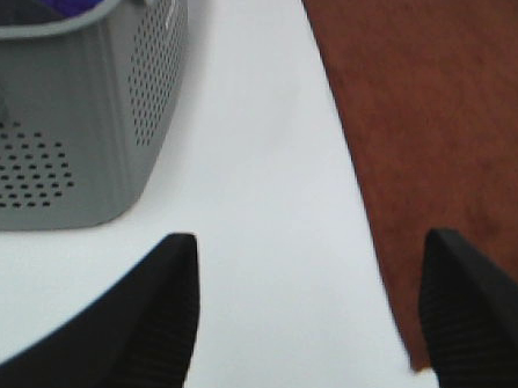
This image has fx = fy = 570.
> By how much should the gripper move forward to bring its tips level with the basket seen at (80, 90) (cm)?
24.1 centimetres or so.
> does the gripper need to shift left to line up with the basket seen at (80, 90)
yes
